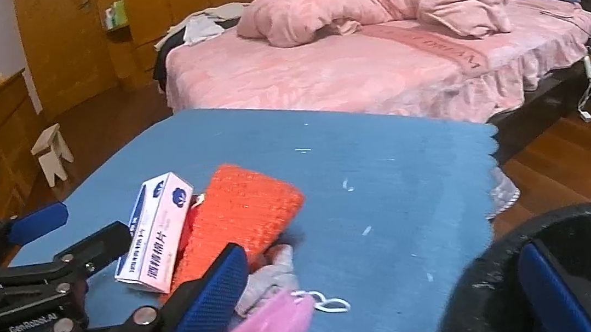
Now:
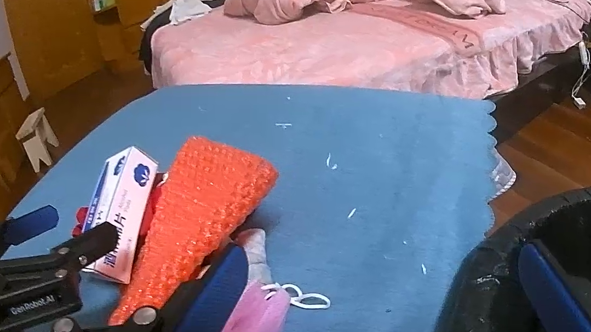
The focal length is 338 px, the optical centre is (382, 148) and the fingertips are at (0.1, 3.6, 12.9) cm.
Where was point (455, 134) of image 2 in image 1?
[458, 156]
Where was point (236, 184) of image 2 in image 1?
[269, 206]
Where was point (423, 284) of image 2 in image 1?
[429, 290]
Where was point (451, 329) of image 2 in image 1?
[449, 327]
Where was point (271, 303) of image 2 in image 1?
[299, 308]
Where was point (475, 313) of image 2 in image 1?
[471, 312]
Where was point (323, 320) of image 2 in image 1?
[343, 321]
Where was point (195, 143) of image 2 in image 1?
[228, 170]
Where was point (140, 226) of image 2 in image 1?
[178, 243]
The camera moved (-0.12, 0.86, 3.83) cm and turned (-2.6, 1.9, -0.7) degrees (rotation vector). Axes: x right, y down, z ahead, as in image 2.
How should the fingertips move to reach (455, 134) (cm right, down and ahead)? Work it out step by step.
Match in image 1: (458, 156)
Lens distortion: small
With the camera's turn undone = (458, 156) rotated by (2.6, -1.9, 0.7) degrees = (446, 142)
Parallax in x = 446 - 455 = -9 px, too small to triangulate
Estimated depth ~ 36.1 cm
Right of the camera = (x - centre x) * depth / focal length = (455 - 382) * 36.1 / 338 = 7.8 cm
Down from the camera = (y - centre y) * depth / focal length = (134 - 148) * 36.1 / 338 = -1.5 cm
From the fingertips = (right, down, depth) - fingertips = (7.8, -1.5, 36.1) - (0.1, 3.6, 12.9) = (7.7, -5.1, 23.2) cm
If I closed now, would that point be between the fingertips? no
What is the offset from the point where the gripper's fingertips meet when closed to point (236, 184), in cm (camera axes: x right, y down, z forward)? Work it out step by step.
Match in image 1: (269, 206)
Lens distortion: too large to triangulate
Estimated depth ~ 19.8 cm
Right of the camera ~ -9.2 cm
Down from the camera ~ 2.2 cm
From the fingertips = (right, down, depth) - fingertips = (-9.2, 2.2, 19.8) - (0.1, 3.6, 12.9) = (-9.3, -1.4, 6.9) cm
If I closed now, would that point be between the fingertips? no
